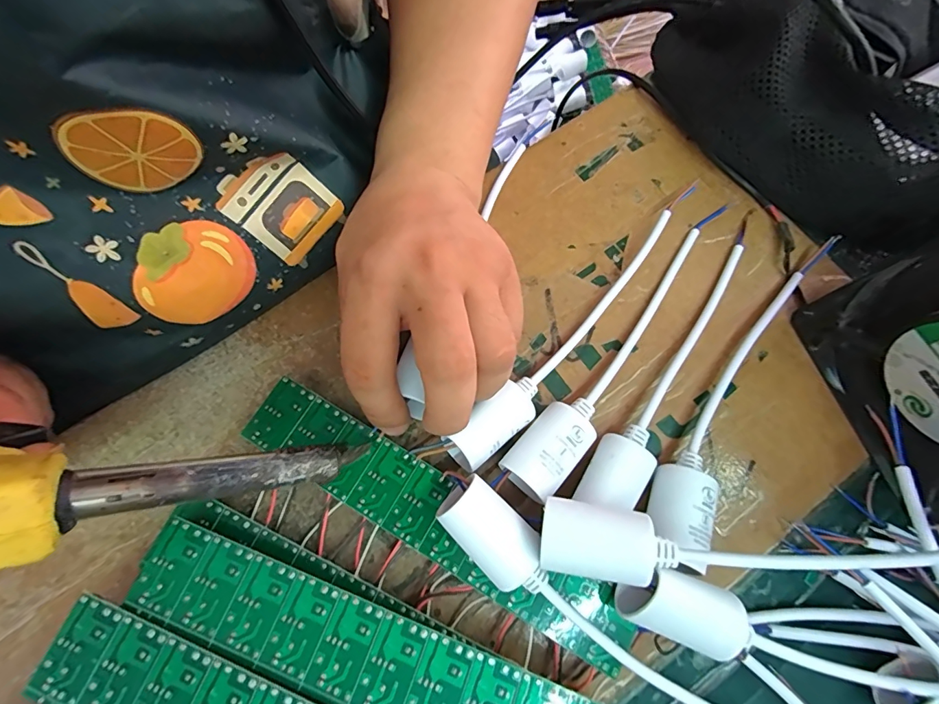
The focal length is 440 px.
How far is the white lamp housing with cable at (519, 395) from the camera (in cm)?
24.1
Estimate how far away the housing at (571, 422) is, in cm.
23.6
